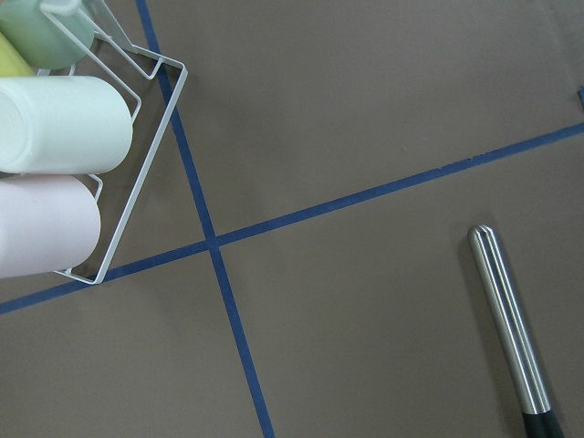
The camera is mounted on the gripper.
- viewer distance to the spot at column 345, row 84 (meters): 0.43
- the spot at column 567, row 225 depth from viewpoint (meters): 0.41
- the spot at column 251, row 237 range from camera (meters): 0.41
